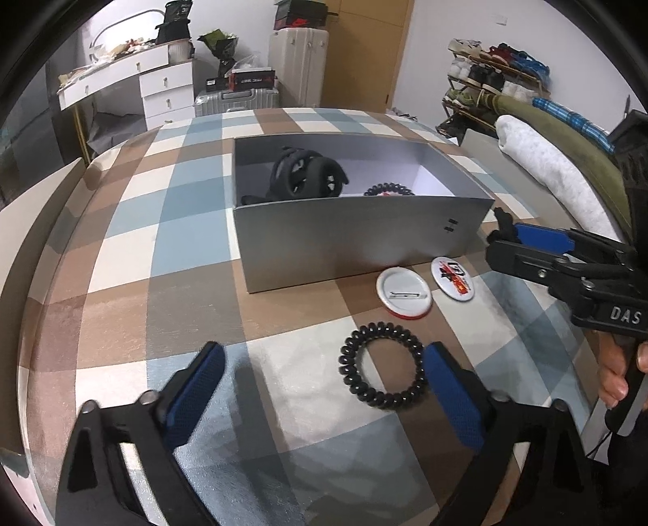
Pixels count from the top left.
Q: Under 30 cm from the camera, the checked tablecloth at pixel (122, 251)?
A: yes
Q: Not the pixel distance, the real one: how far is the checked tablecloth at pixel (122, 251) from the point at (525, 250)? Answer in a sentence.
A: The distance separating the checked tablecloth at pixel (122, 251) and the point at (525, 250) is roughly 28 cm.
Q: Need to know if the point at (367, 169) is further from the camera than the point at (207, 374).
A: yes
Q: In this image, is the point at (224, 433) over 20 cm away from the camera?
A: no
